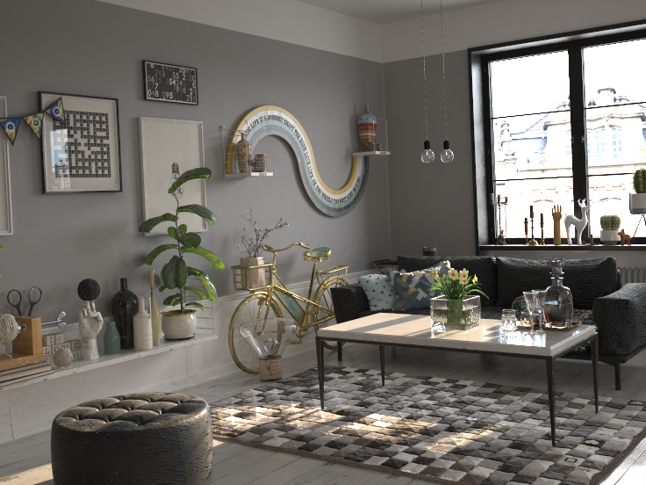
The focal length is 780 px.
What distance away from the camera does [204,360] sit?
5703 mm

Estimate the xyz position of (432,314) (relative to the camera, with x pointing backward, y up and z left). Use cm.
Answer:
(-452, -41, -63)

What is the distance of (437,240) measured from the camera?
7.48 m

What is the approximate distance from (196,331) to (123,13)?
226 centimetres

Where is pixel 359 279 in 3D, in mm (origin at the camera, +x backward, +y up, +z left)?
(-6220, -297, -291)

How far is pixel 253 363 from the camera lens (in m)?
6.11

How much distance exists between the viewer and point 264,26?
20.5ft

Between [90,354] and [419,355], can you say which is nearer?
[90,354]

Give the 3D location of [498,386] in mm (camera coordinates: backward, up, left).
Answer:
(-5105, -935, -1149)

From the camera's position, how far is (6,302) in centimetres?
444

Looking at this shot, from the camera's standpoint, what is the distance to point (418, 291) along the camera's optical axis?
6006mm

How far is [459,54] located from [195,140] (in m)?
2.91

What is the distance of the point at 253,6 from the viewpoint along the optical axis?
614 centimetres

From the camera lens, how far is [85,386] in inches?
192

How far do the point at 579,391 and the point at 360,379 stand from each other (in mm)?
1455

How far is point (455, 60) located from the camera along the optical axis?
23.7ft

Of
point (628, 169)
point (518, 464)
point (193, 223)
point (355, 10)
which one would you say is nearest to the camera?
point (518, 464)

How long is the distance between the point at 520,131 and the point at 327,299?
34066 millimetres

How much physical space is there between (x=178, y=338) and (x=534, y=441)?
2.39 metres

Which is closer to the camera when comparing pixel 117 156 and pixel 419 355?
pixel 117 156

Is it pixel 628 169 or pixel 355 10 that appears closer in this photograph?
pixel 355 10

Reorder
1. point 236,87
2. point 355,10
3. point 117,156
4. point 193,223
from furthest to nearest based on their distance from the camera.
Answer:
point 355,10
point 236,87
point 193,223
point 117,156

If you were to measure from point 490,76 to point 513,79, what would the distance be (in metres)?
33.4
